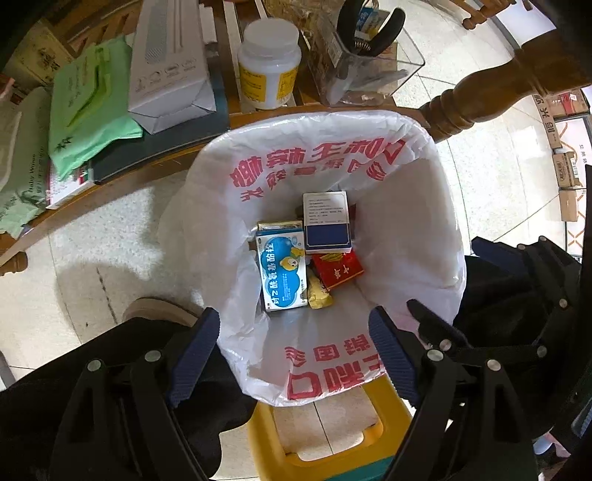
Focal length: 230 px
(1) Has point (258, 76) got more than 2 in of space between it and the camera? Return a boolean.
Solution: True
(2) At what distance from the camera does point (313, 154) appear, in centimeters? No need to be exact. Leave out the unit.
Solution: 20
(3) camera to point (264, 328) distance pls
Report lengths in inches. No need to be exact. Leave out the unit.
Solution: 10
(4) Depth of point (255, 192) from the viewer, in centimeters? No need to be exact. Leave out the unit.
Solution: 23
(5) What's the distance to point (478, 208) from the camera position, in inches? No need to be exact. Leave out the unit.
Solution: 18
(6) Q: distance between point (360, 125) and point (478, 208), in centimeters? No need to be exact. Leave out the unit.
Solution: 54
